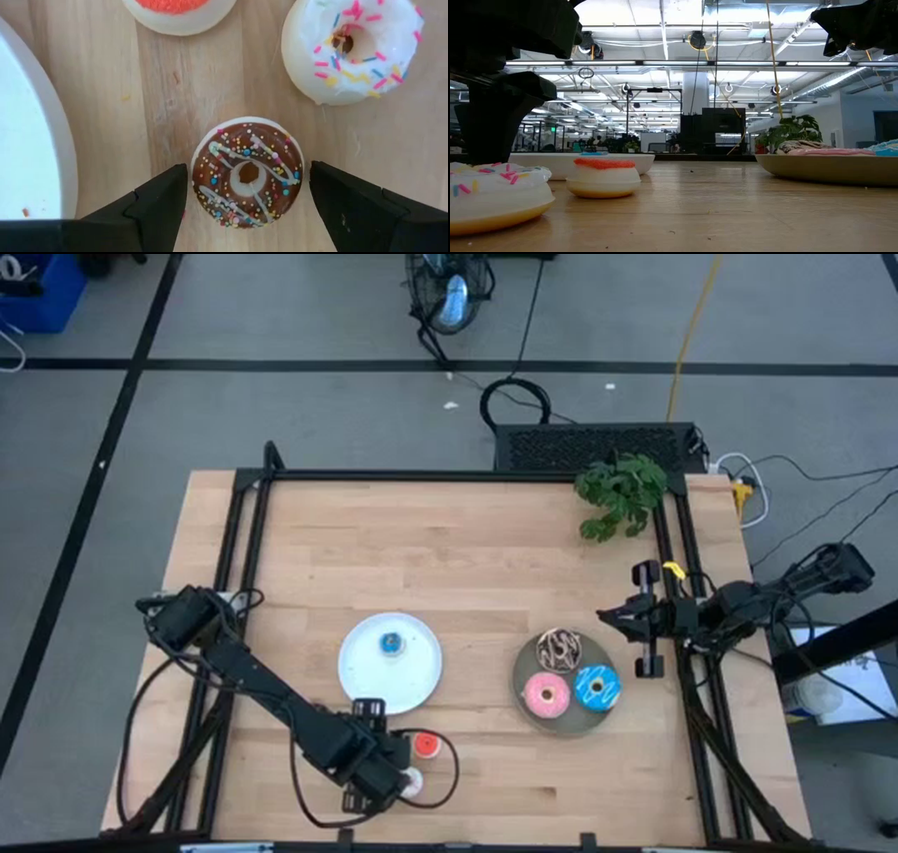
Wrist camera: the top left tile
- What's the fingertip-to-target distance if the target is the tiny whitish-pink donut at 354,45? Reply in plain English.
- Around 2.7 inches, I'd say.
- What lateral offset do the fingertips have to make up to be aligned with the tiny red-orange donut at 179,11? Reply in plain English.
- 1.0 inches to the left.
- Which one, up or down in the camera frame, makes the tool point straight at the tiny red-orange donut at 179,11? Reply in plain English.
- Up.
